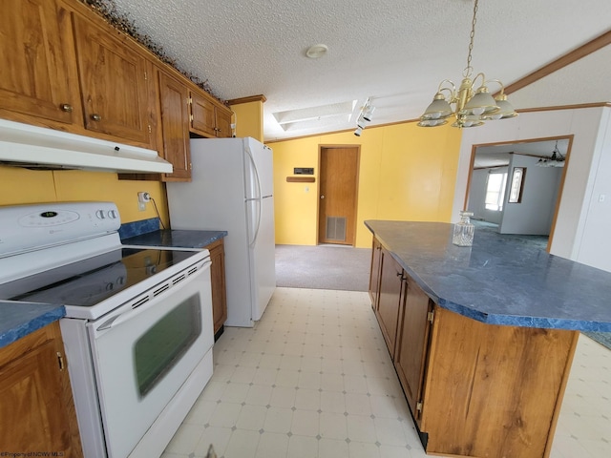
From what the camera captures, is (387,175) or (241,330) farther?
(387,175)

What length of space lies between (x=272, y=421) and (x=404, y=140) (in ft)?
15.5

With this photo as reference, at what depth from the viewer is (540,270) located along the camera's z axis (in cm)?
121

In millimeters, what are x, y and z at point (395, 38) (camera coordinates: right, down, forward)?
(690, -1457, 1856)

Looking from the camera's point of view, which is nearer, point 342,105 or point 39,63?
point 39,63

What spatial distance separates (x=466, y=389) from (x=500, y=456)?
405 mm

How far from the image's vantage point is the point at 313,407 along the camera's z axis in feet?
4.83

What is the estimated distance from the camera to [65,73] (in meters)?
1.05

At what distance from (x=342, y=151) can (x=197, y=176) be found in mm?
3463

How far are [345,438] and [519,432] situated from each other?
822 millimetres

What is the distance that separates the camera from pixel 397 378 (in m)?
1.73

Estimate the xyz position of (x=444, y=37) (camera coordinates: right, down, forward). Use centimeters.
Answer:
(110, -152, 192)

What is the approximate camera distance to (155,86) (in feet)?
5.23

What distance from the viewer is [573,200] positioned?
10.9 feet

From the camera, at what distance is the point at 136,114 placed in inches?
57.3

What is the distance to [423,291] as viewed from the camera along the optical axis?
1103 millimetres

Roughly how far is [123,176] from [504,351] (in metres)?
2.47

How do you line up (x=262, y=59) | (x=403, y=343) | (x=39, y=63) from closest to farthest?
(x=39, y=63) → (x=403, y=343) → (x=262, y=59)

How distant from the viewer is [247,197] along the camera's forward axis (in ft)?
6.62

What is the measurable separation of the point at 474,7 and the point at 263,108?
2024mm

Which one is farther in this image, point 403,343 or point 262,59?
point 262,59

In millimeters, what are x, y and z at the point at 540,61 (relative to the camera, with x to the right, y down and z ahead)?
(2430, -1730, 2506)

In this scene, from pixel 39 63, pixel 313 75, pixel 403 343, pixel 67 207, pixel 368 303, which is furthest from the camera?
pixel 368 303
